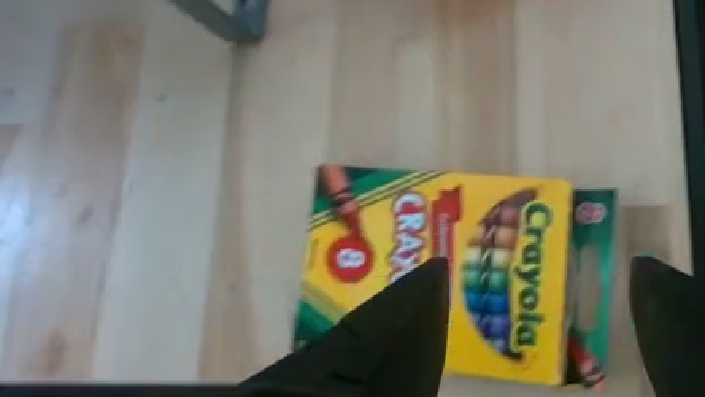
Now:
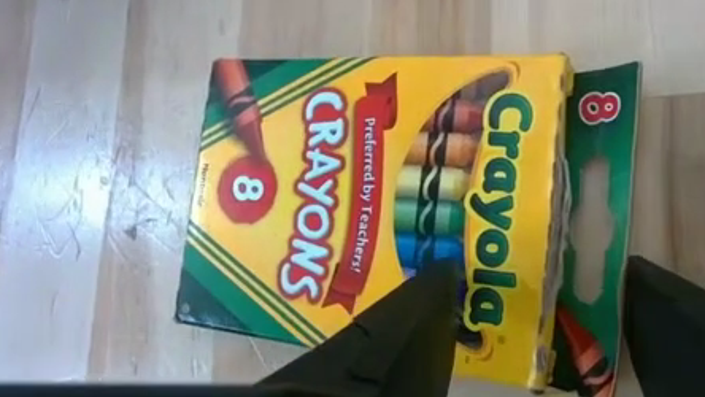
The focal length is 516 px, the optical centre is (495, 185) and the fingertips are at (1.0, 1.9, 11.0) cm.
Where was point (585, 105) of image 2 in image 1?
[581, 210]
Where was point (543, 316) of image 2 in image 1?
[561, 342]
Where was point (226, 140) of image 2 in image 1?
[331, 223]
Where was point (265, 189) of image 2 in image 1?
[365, 259]
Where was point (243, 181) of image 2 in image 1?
[347, 253]
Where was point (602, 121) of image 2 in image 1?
[592, 222]
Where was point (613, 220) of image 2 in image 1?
[601, 284]
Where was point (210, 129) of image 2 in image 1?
[318, 215]
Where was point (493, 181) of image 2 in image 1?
[528, 258]
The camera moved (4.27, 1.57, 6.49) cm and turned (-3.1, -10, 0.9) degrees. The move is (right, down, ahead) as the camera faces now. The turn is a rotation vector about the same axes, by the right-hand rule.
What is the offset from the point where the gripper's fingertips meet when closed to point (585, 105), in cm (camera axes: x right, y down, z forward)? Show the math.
In image 1: (581, 210)
Lens distortion: small
With the camera's turn undone = (581, 210) rotated by (3.1, 10, -0.9) degrees = (677, 180)
Parallax in x = 677 - 585 = 92 px
Pixels from centre = 677 - 495 = 182 px
Depth = (focal length * move right - pixels from centre * move ahead) / parallax = (516 * 4.27 - 182 * 6.49) / 92 = (2203.32 - 1181.18) / 92 = 1022.14 / 92 = 11.1 cm
Right of the camera = (x - centre x) * depth / focal length = (585 - 495) * 11.1 / 516 = 1.9 cm
Down from the camera = (y - centre y) * depth / focal length = (105 - 185) * 11.1 / 516 = -1.7 cm
Offset = (right, down, depth) - fingertips = (1.9, -1.7, 11.1) - (1.0, 1.9, 11.0) = (0.9, -3.6, 0.1) cm
Would the fingertips close on that exact spot? no
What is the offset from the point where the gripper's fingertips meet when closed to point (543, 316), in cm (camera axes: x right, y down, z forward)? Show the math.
In image 1: (561, 342)
Lens distortion: small
With the camera's turn undone = (561, 342) rotated by (3.1, 10, -0.9) degrees = (656, 316)
Parallax in x = 656 - 543 = 113 px
Pixels from centre = 656 - 495 = 161 px
Depth = (focal length * move right - pixels from centre * move ahead) / parallax = (516 * 4.27 - 161 * 6.49) / 113 = (2203.32 - 1044.89) / 113 = 1158.43 / 113 = 10.3 cm
Right of the camera = (x - centre x) * depth / focal length = (543 - 495) * 10.3 / 516 = 1.0 cm
Down from the camera = (y - centre y) * depth / focal length = (316 - 185) * 10.3 / 516 = 2.6 cm
Offset = (right, down, depth) - fingertips = (1.0, 2.6, 10.3) - (1.0, 1.9, 11.0) = (0.0, 0.7, -0.7) cm
Would the fingertips close on that exact spot? yes
